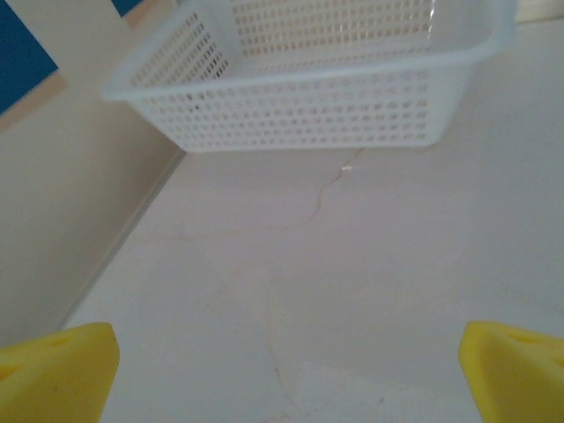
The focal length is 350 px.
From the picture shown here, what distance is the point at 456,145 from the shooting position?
0.302 meters

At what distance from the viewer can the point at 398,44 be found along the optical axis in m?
0.416

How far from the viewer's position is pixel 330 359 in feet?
0.705

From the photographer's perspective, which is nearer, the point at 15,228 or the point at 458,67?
the point at 458,67

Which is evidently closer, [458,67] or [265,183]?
[458,67]

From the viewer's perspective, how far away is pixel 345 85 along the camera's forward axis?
0.248 metres

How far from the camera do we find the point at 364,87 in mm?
246

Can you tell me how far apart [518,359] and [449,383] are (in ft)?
0.461

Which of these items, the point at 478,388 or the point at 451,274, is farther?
the point at 451,274

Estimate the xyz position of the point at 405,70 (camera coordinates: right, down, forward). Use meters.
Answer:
(0.079, -0.090, 0.222)

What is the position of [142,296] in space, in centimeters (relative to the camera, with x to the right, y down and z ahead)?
(-11.7, 7.1, 28.7)

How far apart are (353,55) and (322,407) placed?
0.393 metres

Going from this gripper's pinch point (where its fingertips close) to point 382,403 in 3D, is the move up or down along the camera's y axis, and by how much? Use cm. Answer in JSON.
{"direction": "down", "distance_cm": 7.3}

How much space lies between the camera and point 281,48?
48.1 cm

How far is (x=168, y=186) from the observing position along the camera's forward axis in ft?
1.229

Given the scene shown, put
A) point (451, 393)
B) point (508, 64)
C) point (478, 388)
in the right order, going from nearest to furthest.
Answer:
point (478, 388) → point (451, 393) → point (508, 64)

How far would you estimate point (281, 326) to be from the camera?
0.238 meters

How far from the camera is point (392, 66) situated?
0.722 ft

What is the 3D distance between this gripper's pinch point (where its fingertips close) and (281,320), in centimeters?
15.3

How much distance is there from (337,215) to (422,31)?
27.4 centimetres

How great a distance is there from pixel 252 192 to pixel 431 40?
10.89 inches

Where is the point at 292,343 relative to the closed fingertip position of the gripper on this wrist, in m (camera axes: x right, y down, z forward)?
(0.005, 0.052, 0.134)

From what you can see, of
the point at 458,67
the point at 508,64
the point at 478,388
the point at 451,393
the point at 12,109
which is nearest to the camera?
the point at 478,388

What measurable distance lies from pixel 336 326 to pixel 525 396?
163 millimetres

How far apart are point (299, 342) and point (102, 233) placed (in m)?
0.256

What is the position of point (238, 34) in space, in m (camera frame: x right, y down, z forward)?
(-0.062, -0.247, 0.483)

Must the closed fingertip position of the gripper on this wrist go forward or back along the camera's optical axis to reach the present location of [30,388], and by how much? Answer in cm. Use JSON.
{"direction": "back", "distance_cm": 2.9}
